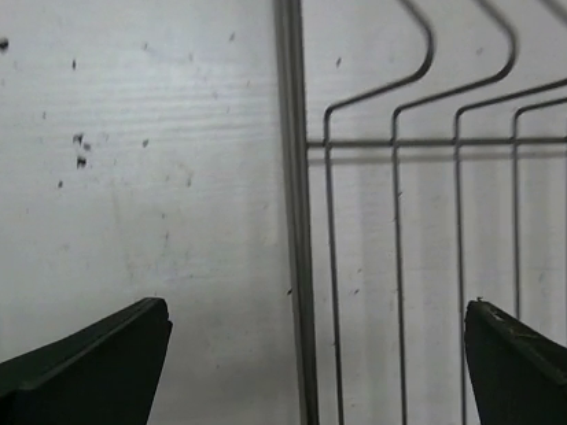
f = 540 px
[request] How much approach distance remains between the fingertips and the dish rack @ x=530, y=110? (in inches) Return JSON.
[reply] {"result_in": 5.8}
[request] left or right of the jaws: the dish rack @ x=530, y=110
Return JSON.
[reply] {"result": "right"}
